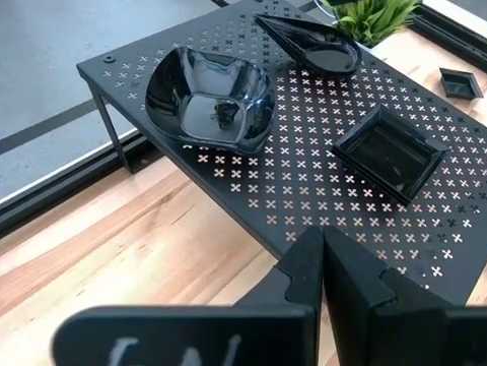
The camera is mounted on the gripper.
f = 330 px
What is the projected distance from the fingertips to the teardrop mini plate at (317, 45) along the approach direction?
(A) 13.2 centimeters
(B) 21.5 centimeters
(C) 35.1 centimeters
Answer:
B
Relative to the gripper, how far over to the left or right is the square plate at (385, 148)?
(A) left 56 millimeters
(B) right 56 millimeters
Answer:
B
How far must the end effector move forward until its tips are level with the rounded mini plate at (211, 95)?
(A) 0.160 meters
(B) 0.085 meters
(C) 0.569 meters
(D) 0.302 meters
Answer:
A
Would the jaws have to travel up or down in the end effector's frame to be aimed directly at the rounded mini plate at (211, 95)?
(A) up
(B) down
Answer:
A
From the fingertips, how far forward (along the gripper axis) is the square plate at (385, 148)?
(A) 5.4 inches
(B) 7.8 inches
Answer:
A
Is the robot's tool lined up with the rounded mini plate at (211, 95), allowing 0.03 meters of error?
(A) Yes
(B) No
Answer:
B
